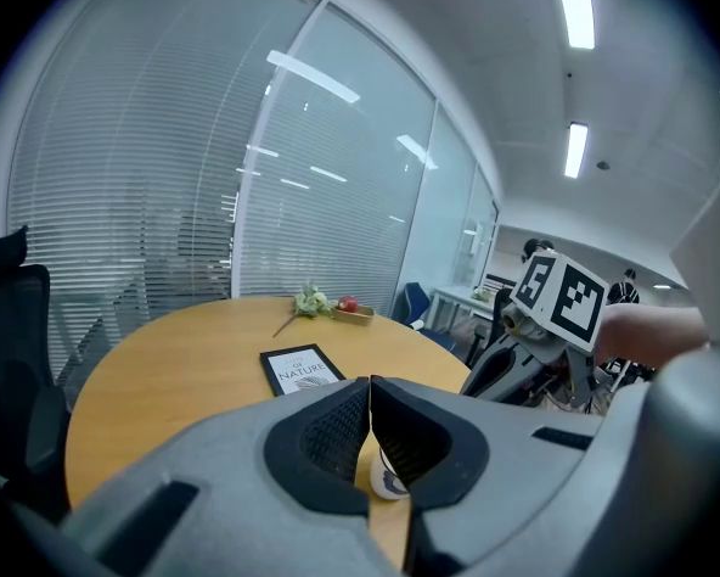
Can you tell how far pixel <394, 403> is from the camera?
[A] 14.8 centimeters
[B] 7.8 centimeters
[B] 7.8 centimeters
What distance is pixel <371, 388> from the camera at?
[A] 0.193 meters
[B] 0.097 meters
[B] 0.097 meters
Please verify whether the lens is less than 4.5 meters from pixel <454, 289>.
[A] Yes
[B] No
[A] Yes
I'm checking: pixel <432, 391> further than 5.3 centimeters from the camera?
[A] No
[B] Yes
[B] Yes
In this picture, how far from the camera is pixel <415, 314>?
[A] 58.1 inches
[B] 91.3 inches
[A] 58.1 inches
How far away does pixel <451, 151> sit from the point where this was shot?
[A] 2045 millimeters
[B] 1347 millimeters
[B] 1347 millimeters
